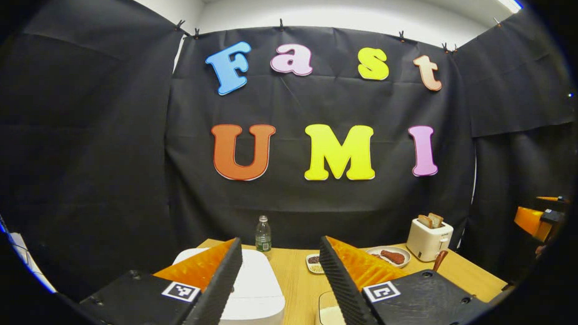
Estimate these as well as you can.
- Tell me the distance from the viewpoint to the wooden bench at 295,300. No need to be exact.
- 434 mm, roughly.
- In three-dimensional space, how far apart are pixel 439,190 and the wooden bench at 295,300? No need to be exact.
- roughly 863 mm
- Compared to pixel 145,254, how much farther from the lens is pixel 439,190? No need to be exact.
- It's 121 mm deeper.
- Using depth, how far is pixel 349,224 from pixel 207,261? No need to be exact.
- About 888 mm, straight-line.
- How far is pixel 207,261 from where the picture was taken? No need to be exact.
- Maybe 102 mm.
